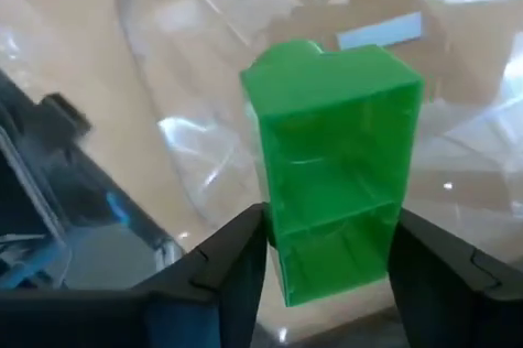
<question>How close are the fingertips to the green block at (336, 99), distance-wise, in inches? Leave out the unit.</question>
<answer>2.1</answer>
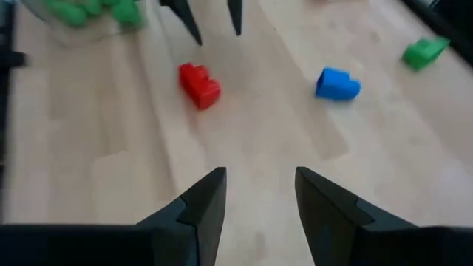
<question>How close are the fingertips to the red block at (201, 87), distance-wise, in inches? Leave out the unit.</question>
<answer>9.4</answer>
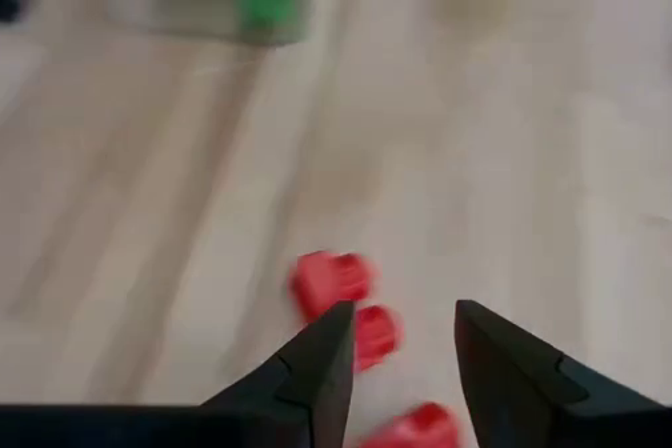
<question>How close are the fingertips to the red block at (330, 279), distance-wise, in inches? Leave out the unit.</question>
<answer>4.4</answer>
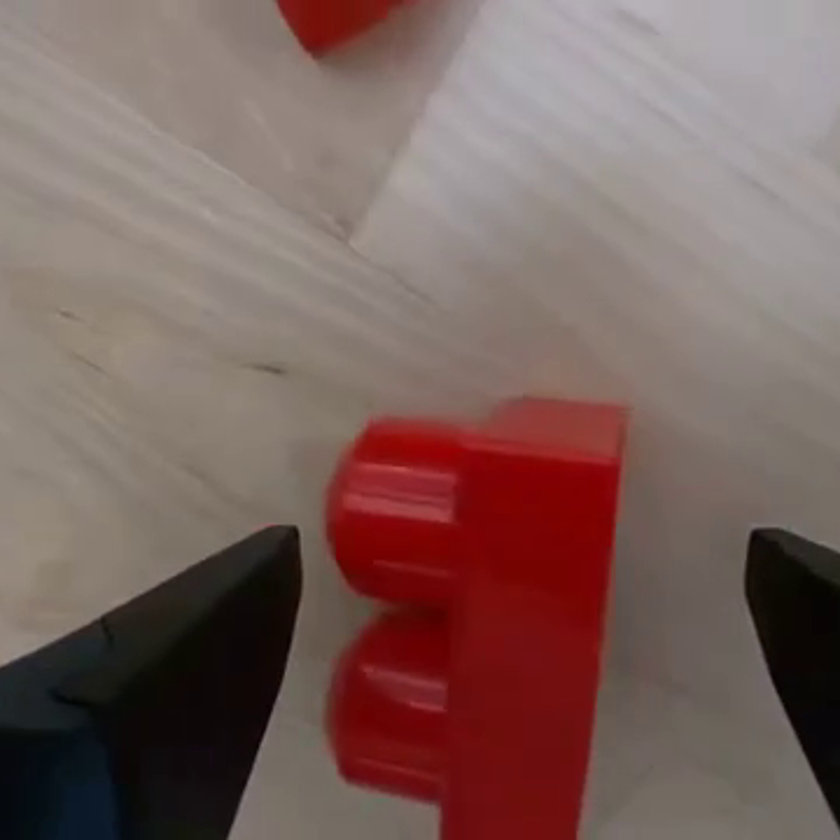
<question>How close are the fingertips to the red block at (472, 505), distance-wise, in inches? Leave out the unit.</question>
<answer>0.9</answer>
